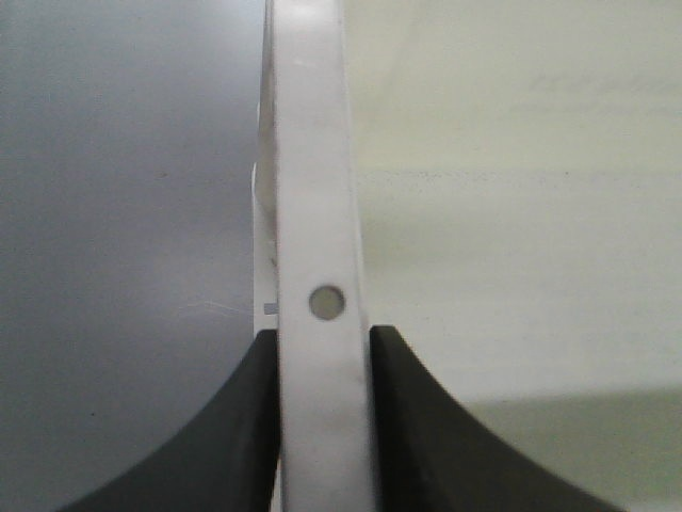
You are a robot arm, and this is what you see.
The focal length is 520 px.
I'm checking: the spot at x=552, y=495 further than 30 mm from the camera? (Y/N)
Y
For the log: distance between the spot at x=367, y=59 and the spot at x=526, y=33 in millimeters?
65
For the spot at x=526, y=33 and the spot at x=268, y=489, which is farther from the camera?
spot at x=526, y=33
What's the depth of the spot at x=440, y=50 in this frame in millimeters?
217
Is the spot at x=367, y=59 more distant from the camera than 300 mm? (Y/N)
N
Please report the distance between the lens and the spot at x=500, y=51. (Unit: millimeters)
221
